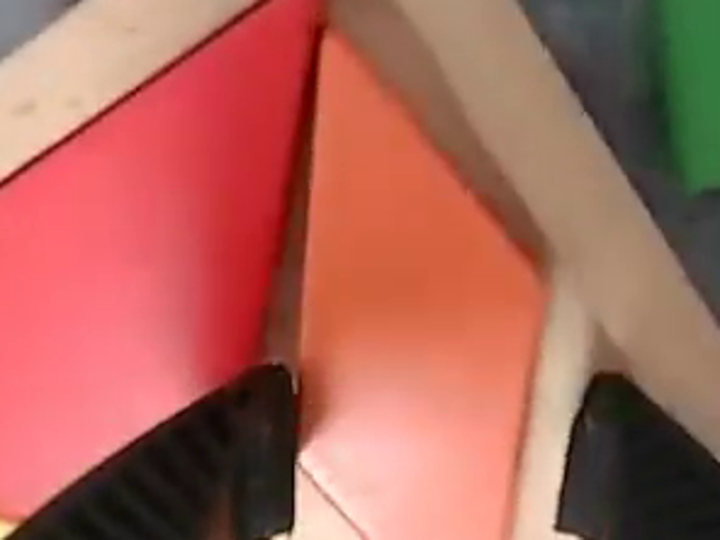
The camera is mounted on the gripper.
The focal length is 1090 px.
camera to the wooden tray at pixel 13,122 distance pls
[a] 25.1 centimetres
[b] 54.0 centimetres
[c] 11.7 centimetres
[c] 11.7 centimetres

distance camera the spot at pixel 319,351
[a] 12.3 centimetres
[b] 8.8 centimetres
[a] 12.3 centimetres

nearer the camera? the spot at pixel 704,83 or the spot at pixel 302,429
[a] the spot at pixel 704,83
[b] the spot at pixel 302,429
[a] the spot at pixel 704,83

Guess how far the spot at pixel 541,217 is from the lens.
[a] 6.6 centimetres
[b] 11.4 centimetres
[b] 11.4 centimetres

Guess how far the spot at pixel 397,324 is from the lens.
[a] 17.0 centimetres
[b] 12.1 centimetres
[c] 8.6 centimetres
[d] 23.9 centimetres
[b] 12.1 centimetres

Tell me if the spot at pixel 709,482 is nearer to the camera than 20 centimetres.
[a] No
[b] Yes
[b] Yes

